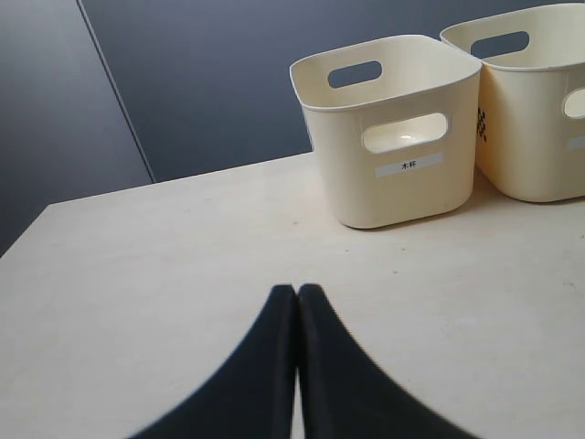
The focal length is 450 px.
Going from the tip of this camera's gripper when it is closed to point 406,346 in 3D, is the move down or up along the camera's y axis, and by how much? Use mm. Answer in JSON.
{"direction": "down", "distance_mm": 84}

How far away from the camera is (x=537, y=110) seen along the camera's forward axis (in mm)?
437

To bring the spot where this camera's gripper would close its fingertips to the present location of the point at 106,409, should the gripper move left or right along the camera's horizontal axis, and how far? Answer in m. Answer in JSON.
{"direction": "left", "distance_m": 0.149}

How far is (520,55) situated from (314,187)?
0.345 m

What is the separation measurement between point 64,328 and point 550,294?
18.01 inches

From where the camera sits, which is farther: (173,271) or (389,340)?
(173,271)

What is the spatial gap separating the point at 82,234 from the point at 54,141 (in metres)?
0.514

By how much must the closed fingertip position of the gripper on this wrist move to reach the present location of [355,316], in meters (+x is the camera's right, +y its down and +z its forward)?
(0.055, 0.071, 0.275)

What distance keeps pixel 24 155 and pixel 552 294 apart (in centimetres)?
108.6

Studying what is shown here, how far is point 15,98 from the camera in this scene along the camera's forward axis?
99.7cm

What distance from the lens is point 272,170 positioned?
701 mm

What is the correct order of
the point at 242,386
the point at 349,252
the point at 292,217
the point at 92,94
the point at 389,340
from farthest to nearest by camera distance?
the point at 92,94 → the point at 292,217 → the point at 349,252 → the point at 389,340 → the point at 242,386

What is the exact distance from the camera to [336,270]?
458 millimetres

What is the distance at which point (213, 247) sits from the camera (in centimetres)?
54.3

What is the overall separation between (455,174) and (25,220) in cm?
103.6

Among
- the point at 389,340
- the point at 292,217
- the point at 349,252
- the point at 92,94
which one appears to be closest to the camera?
the point at 389,340

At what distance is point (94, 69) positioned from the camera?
1008mm

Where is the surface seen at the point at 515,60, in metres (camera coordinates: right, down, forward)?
(0.317, -0.195, 0.640)

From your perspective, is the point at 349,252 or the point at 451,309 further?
the point at 349,252

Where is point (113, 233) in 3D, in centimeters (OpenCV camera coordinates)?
(-24.4, 4.7, 62.3)

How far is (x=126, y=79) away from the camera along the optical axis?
102.3 centimetres

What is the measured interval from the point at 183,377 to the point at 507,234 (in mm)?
336

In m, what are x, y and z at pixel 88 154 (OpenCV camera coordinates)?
(-0.478, -0.106, 1.068)

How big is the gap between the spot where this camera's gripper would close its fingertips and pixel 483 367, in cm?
26.3

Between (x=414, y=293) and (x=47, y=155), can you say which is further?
(x=47, y=155)

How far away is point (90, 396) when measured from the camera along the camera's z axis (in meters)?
0.380

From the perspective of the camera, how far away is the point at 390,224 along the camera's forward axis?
0.507 m
